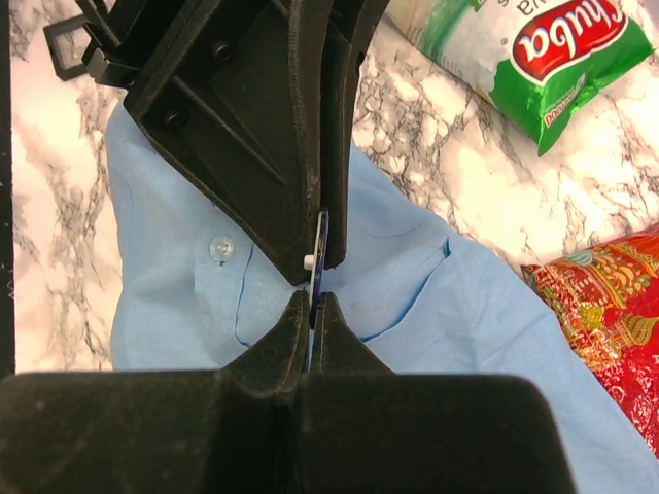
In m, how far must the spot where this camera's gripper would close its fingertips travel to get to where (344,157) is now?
0.056

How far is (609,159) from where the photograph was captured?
40.2 centimetres

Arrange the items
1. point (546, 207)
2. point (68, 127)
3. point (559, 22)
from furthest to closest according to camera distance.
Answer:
point (68, 127) > point (546, 207) > point (559, 22)

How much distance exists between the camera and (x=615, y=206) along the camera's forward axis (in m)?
0.389

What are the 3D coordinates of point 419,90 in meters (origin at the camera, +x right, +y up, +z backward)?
(0.092, 0.168, -0.425)

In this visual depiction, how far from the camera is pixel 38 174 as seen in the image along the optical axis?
0.409m

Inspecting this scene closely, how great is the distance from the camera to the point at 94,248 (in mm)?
387

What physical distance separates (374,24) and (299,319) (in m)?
0.117

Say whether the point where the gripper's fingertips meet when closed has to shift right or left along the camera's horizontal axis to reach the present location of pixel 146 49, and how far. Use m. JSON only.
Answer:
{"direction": "left", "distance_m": 0.056}

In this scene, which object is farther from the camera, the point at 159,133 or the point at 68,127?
the point at 68,127

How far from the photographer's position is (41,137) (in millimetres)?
419

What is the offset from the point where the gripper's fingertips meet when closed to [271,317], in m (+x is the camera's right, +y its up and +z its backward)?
(-0.020, -0.010, -0.027)

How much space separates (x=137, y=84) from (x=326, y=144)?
0.068 metres

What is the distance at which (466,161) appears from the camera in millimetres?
403

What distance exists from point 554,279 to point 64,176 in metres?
0.477

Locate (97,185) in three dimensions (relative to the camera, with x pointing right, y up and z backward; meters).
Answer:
(-0.237, 0.064, -0.404)

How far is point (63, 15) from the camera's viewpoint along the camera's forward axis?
45.7 cm

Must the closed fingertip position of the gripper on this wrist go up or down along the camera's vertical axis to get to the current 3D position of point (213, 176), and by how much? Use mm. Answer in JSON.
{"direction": "up", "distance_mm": 47}

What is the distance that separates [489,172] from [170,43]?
34.3cm

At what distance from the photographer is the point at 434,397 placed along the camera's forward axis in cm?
3.3

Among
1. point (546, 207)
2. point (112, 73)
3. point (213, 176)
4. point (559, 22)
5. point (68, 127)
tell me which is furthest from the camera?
point (68, 127)

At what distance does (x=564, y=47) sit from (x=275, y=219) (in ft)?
1.085

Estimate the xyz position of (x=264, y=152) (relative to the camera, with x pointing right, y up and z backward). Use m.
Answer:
(-0.024, 0.034, -0.141)

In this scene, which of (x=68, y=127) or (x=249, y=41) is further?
(x=68, y=127)

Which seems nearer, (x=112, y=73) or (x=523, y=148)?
(x=112, y=73)

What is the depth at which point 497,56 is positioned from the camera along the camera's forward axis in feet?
1.172

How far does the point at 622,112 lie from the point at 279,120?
1.424ft
